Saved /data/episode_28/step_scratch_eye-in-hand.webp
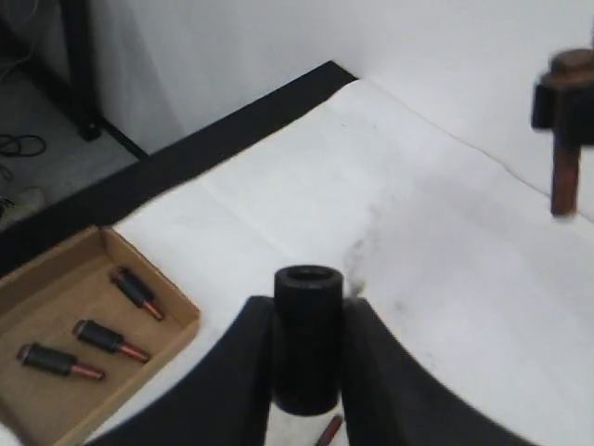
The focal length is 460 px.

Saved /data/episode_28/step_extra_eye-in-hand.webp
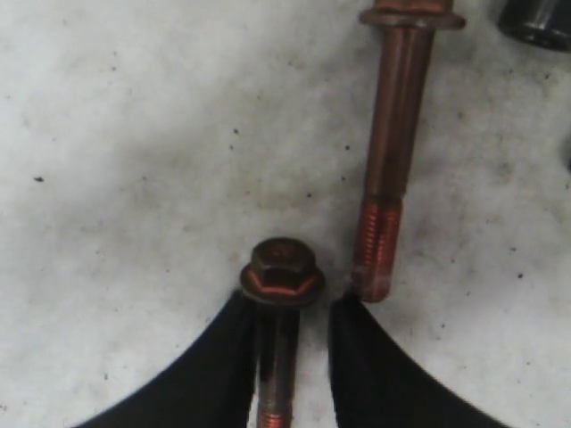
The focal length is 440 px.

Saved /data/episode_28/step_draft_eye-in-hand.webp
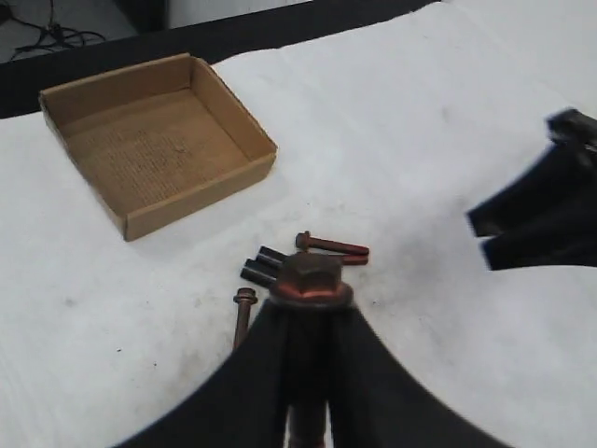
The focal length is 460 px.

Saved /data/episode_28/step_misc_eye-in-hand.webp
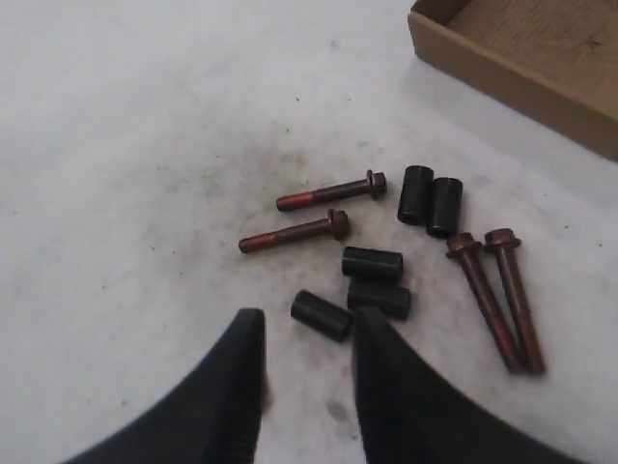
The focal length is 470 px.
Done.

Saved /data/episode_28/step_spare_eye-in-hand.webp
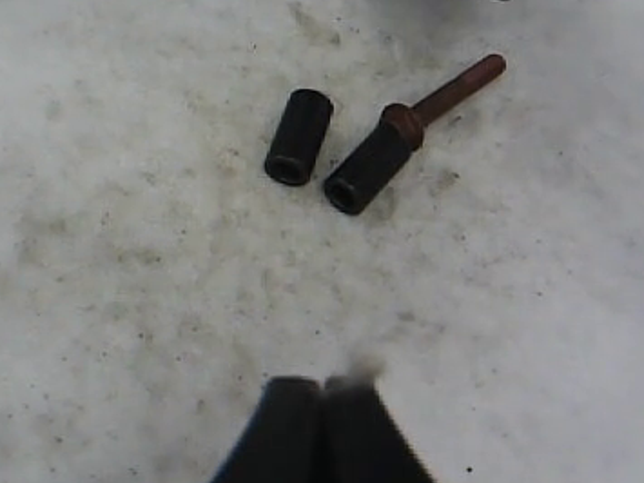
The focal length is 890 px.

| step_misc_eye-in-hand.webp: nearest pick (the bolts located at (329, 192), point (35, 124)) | the bolts located at (329, 192) |
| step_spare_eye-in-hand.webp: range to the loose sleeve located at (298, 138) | 13 in |
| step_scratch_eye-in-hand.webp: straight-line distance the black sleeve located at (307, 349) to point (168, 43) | 41 in |
